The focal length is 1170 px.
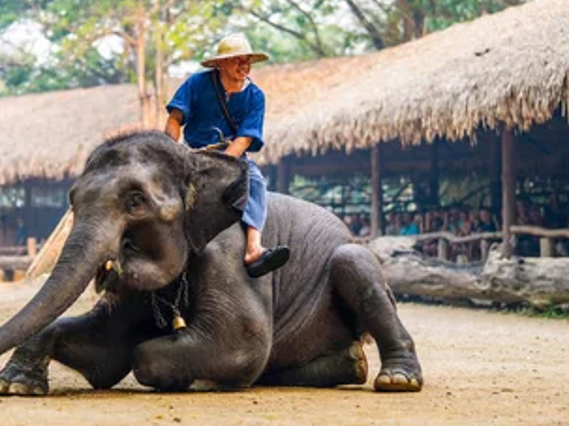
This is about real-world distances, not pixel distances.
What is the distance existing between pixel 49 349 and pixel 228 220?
1.12 m

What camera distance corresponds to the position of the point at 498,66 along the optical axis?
16.3 metres

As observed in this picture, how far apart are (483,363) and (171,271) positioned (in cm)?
345

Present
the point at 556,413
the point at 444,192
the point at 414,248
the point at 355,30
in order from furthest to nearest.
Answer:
the point at 355,30 → the point at 444,192 → the point at 414,248 → the point at 556,413

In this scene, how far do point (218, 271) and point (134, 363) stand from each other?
641mm

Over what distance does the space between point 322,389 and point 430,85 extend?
11507mm

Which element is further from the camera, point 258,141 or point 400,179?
point 400,179

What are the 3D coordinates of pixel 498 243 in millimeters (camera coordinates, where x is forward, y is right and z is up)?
(18351, 3262, -457)

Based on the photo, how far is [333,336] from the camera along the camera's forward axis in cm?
669

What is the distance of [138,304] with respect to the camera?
6.08 metres

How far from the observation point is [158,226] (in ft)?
18.7

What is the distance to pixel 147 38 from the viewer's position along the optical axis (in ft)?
97.9

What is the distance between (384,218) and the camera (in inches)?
845

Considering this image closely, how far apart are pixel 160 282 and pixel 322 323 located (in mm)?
1251

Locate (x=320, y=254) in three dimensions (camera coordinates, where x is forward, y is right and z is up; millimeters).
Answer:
(6780, 202, -236)

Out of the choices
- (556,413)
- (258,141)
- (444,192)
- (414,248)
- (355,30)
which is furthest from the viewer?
(355,30)

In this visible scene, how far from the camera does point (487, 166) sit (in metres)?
21.1

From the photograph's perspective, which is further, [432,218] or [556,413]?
[432,218]

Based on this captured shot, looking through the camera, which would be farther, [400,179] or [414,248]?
[400,179]

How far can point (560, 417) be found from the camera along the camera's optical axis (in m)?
5.33

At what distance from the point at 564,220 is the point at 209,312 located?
1411 centimetres

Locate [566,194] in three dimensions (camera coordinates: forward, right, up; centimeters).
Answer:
(1924, 448, 30)

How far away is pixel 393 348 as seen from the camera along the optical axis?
6486 millimetres
